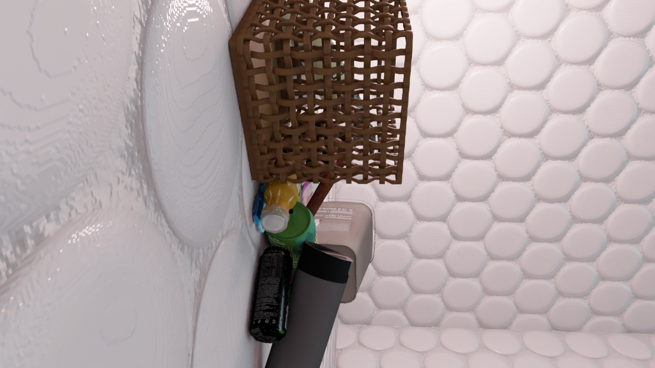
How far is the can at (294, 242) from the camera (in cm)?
81.1
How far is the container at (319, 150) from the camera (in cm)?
100.0
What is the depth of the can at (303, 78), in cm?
104.6
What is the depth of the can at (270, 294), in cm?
69.9
